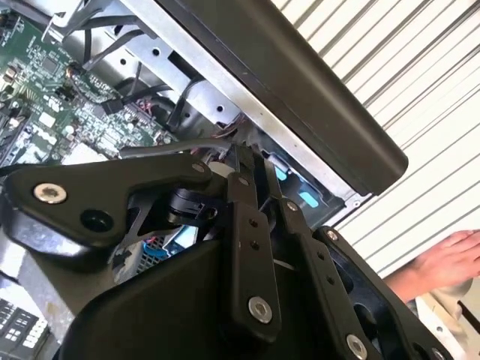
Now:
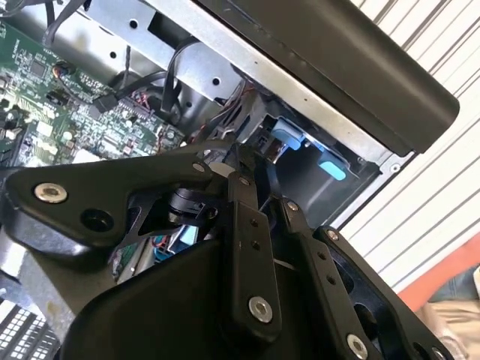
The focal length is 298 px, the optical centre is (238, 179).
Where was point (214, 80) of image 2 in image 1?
[219, 107]
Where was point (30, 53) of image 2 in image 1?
[44, 50]
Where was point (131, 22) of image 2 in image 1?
[154, 50]
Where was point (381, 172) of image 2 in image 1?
[345, 206]
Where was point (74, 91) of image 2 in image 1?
[82, 90]
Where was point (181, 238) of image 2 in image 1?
[177, 238]
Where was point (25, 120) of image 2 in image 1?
[29, 109]
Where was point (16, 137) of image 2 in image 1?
[19, 125]
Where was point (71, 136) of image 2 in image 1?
[73, 130]
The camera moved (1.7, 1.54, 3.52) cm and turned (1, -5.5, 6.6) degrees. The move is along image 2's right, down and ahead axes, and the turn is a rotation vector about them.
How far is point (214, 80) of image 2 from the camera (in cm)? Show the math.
Match in image 1: (219, 107)
Lens distortion: small
Corrected for the turn = (219, 107) rotated by (-1, 5.5, -6.6) degrees = (240, 114)
Parallax in y = 114 - 80 = 34 px
Pixels from centre = 114 - 179 = -65 px
Depth = (focal length × move down - pixels from centre × move ahead) / parallax = (298 × 1.54 - (-65) × 3.52) / 34 = (458.92 - (-228.8)) / 34 = 687.72 / 34 = 20.2 cm
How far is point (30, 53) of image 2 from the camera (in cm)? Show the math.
Match in image 1: (44, 50)
Lens distortion: small
Corrected for the turn = (44, 50) rotated by (-1, 5.5, -6.6) degrees = (71, 83)
Parallax in x = 71 - 30 = 41 px
Pixels from centre = 71 - 238 = -167 px
Depth = (focal length × move right - pixels from centre × move ahead) / parallax = (298 × 1.7 - (-167) × 3.52) / 41 = (506.6 - (-587.84)) / 41 = 1094.44 / 41 = 26.7 cm
